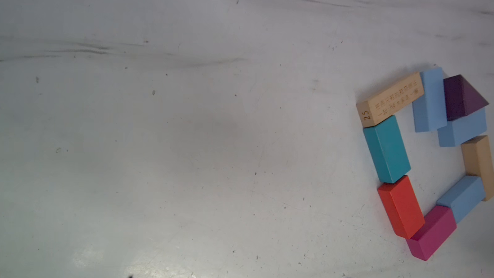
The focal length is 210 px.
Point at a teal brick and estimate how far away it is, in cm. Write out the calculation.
Pixel: (382, 135)
Endpoints: (379, 124), (397, 179)
Span in pixels = sqrt((397 - 379)^2 + (179 - 124)^2) = 58 px
True span ≈ 5.9 cm
Distance = focal length * true span / span in pixels = 210 * 5.9 / 58 = 21.4 cm
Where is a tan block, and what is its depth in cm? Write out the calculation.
Pixel: (376, 109)
Endpoints: (385, 89), (397, 111)
Span in pixels = sqrt((397 - 385)^2 + (111 - 89)^2) = 25 px
True span ≈ 2.5 cm
Distance = focal length * true span / span in pixels = 210 * 2.5 / 25 = 21.0 cm
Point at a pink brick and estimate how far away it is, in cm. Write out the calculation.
Pixel: (426, 241)
Endpoints: (411, 253), (451, 210)
Span in pixels = sqrt((451 - 411)^2 + (253 - 210)^2) = 59 px
True span ≈ 6.5 cm
Distance = focal length * true span / span in pixels = 210 * 6.5 / 59 = 23.1 cm
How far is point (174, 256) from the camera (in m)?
0.171
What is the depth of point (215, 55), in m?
0.169
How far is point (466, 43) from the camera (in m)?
0.254
